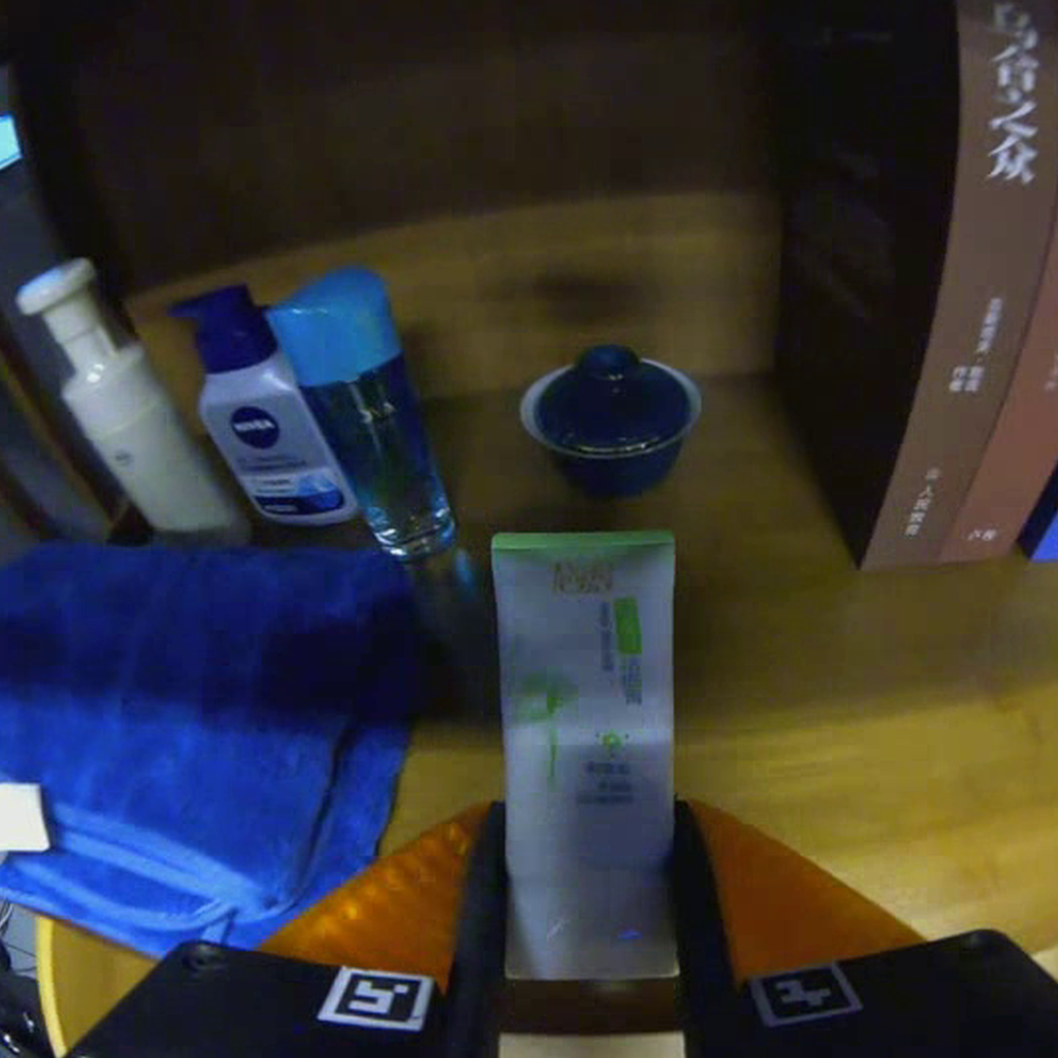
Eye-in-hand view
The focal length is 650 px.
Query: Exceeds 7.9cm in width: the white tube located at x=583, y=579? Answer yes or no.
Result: No.
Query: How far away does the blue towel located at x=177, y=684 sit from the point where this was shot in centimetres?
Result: 16.6cm.
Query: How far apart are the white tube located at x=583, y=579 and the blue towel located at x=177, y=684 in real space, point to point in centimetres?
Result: 13.6cm.
